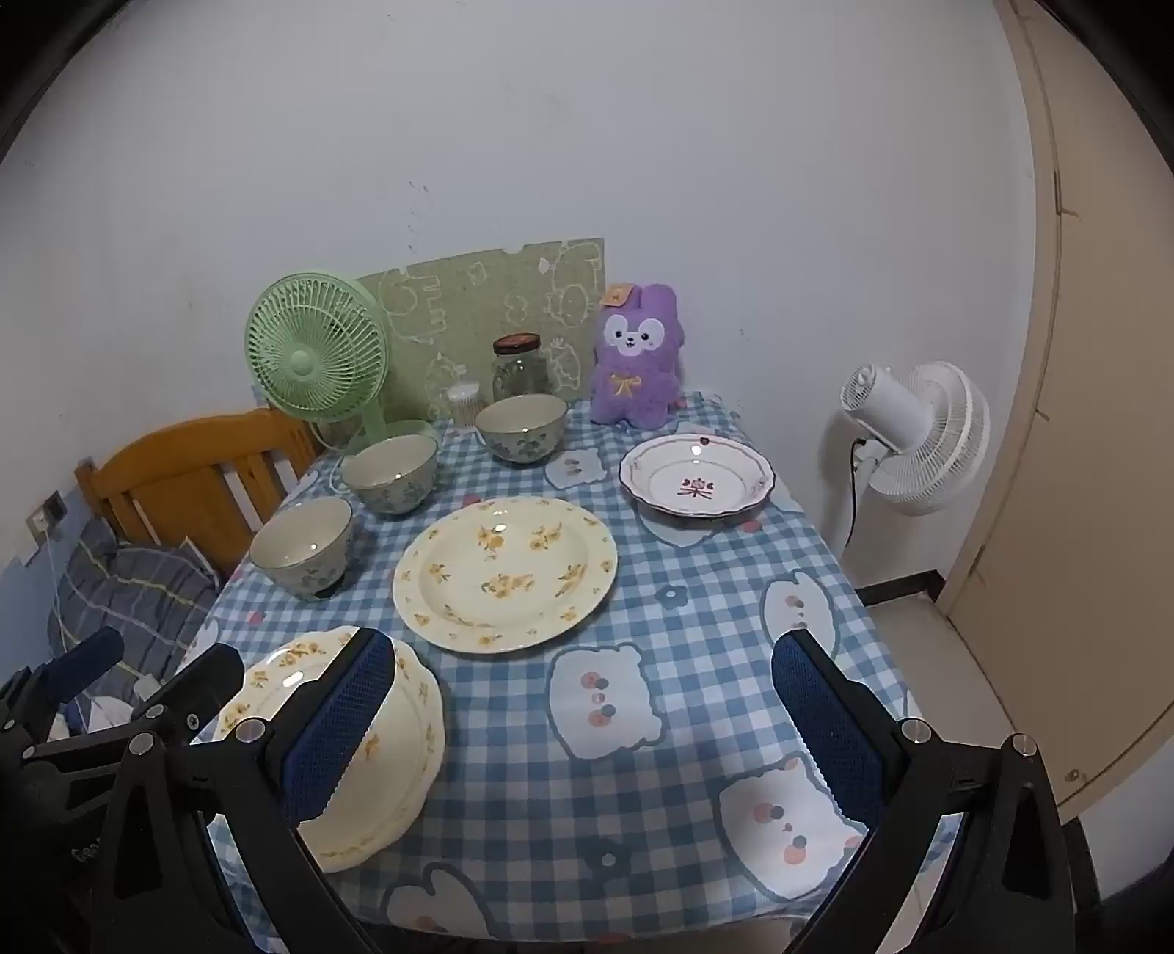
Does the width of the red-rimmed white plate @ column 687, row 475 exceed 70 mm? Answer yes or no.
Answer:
Yes.
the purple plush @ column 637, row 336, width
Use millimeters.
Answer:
120 mm.
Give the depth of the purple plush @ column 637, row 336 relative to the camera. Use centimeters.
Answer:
62.2 cm.
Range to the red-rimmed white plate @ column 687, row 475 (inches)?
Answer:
21.3 in.
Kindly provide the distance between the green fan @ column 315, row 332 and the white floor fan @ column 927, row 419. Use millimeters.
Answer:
910 mm.
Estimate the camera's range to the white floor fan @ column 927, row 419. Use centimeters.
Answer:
58.9 cm.
